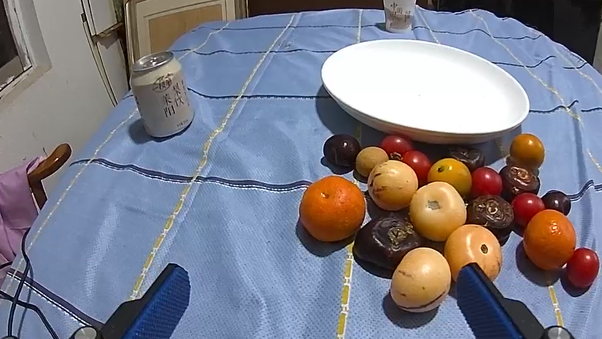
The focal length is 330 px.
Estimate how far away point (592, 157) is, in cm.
29.7
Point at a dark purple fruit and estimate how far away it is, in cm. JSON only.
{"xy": [342, 149], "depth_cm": 28.8}
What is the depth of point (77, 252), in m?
0.23
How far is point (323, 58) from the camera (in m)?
0.50
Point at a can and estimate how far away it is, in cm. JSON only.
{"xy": [158, 84], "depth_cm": 31.1}
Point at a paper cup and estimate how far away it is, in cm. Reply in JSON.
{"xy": [398, 3], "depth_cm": 55.7}
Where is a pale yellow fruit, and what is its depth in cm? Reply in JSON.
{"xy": [422, 275], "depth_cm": 17.5}
